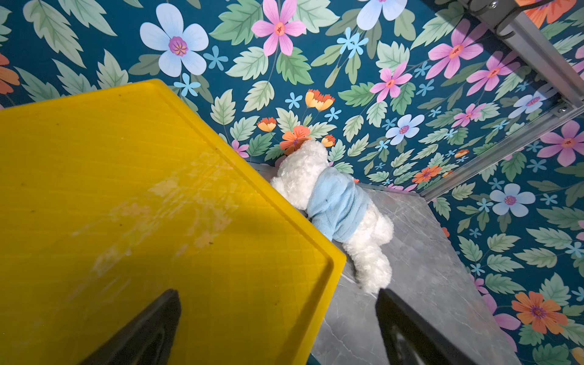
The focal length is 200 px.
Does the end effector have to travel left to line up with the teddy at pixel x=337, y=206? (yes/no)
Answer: no
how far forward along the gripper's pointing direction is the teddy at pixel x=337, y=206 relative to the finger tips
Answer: 0.256 metres
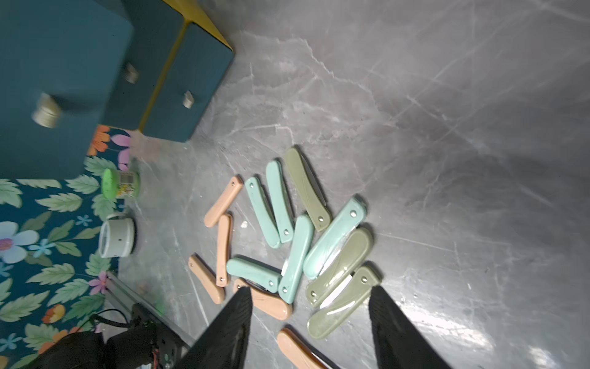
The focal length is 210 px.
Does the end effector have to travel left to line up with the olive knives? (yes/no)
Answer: no
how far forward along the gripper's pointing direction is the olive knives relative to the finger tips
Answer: 0.076 metres
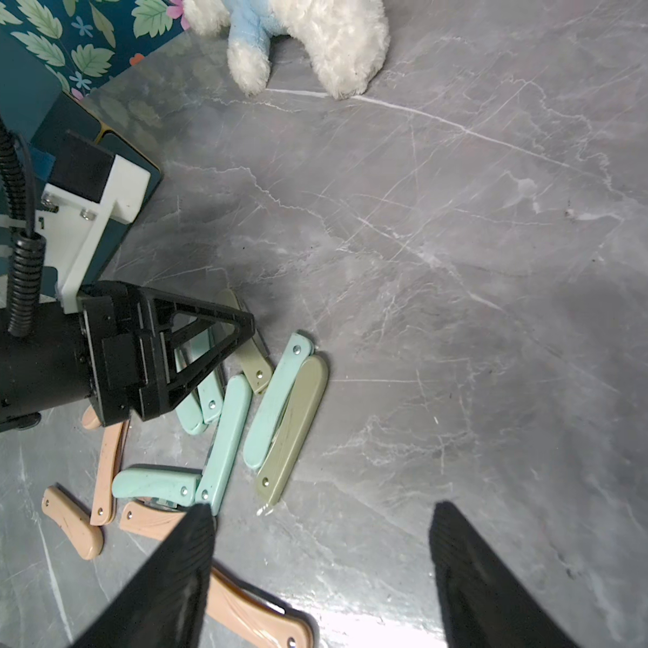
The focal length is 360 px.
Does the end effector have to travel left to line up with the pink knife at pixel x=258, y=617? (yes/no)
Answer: yes
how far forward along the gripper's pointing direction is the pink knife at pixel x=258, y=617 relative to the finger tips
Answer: 0.062 metres
